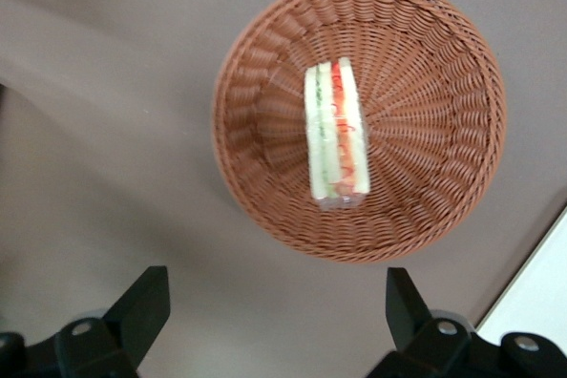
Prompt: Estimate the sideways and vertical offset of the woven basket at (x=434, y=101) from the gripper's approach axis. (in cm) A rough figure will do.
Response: right by 15 cm, up by 7 cm

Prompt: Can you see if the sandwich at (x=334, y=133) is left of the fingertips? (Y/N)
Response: N

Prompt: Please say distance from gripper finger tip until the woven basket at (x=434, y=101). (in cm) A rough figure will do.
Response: about 30 cm

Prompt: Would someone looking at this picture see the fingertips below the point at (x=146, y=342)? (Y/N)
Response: N

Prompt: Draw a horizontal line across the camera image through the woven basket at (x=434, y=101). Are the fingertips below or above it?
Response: below

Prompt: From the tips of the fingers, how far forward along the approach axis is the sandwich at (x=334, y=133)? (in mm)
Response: about 177 mm

